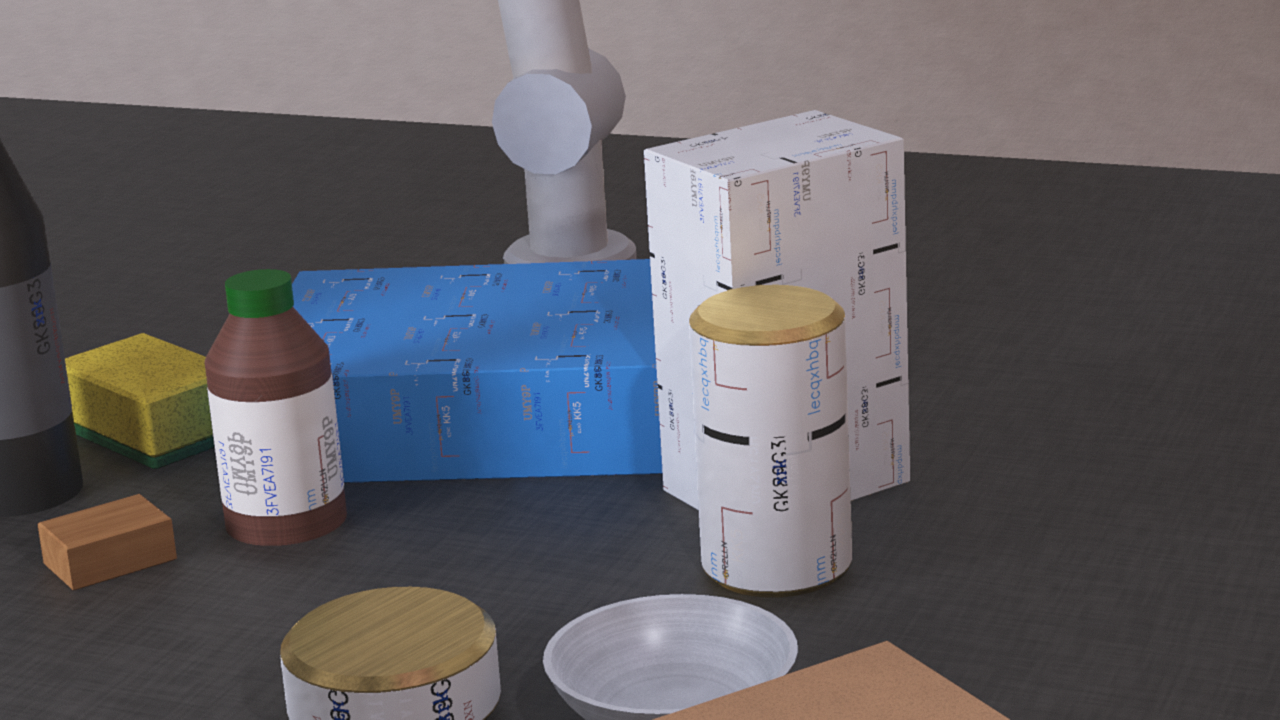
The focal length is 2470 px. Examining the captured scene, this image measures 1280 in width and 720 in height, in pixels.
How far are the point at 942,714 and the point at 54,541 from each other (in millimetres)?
443

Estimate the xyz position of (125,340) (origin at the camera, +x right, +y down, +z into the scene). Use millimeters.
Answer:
(-271, -10, 1302)

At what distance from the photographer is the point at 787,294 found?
1.057 meters

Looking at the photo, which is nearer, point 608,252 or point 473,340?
point 473,340

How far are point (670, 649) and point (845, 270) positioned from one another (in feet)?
0.685

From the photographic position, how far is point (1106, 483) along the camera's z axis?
1151mm

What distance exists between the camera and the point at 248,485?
1130mm

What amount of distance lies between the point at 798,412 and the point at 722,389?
33 millimetres

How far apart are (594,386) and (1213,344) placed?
0.353 metres

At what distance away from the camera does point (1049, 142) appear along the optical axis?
398.1cm

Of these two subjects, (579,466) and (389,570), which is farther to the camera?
(579,466)

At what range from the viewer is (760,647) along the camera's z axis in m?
0.978

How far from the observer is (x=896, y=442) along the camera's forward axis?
115.3cm

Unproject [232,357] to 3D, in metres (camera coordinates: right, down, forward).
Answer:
(-0.184, -0.001, 1.114)

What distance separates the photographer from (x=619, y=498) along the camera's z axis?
1.167 metres

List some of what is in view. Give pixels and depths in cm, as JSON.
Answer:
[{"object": "bowl", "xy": [665, 655], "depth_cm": 99.5}]

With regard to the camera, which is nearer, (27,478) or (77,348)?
(27,478)

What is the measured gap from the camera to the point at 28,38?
512.2 centimetres
